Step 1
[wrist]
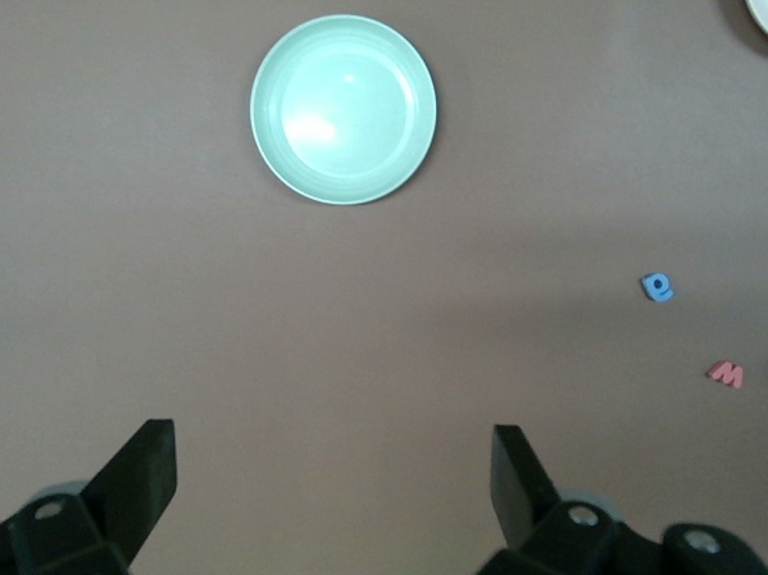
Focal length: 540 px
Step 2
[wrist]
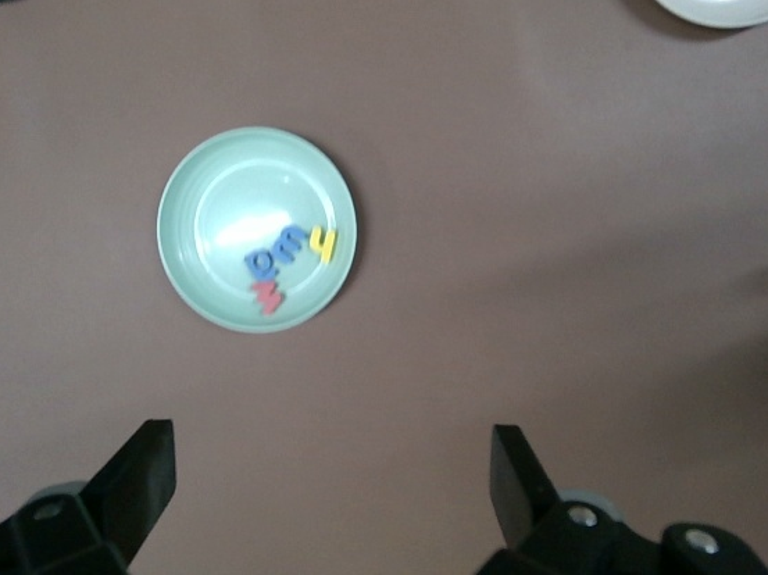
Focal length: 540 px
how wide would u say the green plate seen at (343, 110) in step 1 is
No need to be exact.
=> ~8in
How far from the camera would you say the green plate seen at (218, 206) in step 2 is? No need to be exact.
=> ~22in
